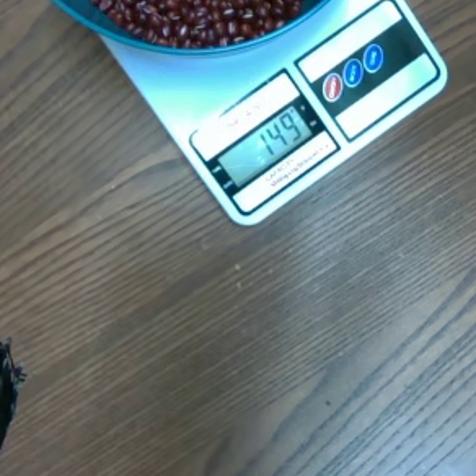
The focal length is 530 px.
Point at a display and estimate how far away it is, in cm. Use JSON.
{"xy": [264, 147], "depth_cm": 30.2}
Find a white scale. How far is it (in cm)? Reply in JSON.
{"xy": [273, 110], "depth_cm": 30.0}
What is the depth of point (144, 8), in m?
0.258
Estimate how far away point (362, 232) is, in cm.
31.8
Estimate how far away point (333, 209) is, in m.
0.318
